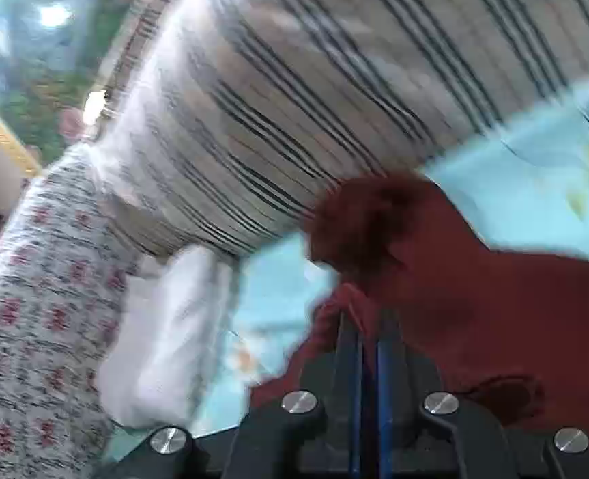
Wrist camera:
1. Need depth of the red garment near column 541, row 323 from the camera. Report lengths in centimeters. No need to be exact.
26
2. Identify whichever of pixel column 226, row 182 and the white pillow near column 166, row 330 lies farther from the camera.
white pillow near column 166, row 330
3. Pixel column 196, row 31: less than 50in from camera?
Yes
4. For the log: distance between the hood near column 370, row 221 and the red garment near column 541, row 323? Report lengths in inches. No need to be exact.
9
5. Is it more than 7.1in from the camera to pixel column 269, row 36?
Yes
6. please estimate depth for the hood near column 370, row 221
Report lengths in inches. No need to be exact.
18
